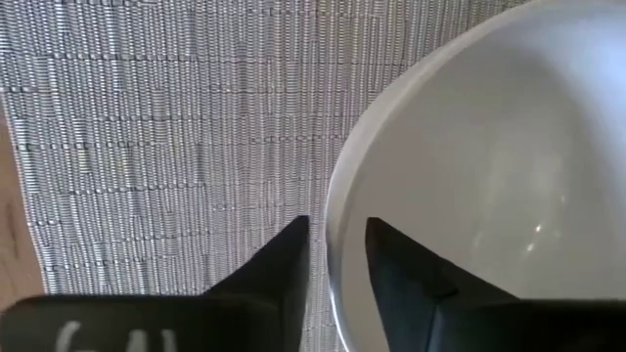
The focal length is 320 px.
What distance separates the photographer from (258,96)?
15.0cm

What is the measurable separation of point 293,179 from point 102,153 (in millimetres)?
89

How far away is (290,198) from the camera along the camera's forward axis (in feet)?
0.561

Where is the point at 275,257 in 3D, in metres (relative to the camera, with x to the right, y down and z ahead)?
(-0.009, 0.018, 0.073)

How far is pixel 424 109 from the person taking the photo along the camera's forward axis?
14.1 centimetres

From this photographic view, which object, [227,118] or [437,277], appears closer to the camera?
[437,277]

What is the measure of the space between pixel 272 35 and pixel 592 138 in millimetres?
158

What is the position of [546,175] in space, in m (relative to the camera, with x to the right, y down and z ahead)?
(0.117, -0.002, 0.159)

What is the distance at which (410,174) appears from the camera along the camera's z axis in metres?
0.150

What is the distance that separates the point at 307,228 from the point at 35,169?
0.413ft

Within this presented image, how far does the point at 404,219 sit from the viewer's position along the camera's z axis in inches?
5.98

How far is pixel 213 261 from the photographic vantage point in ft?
0.573

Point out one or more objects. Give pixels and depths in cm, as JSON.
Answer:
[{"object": "white bowl", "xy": [490, 167], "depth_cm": 16.1}]

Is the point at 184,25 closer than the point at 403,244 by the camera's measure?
No

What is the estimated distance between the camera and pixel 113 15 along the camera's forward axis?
0.126 metres

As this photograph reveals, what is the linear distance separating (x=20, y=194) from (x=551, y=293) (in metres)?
0.257

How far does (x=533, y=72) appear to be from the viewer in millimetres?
138

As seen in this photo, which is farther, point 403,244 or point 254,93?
point 254,93
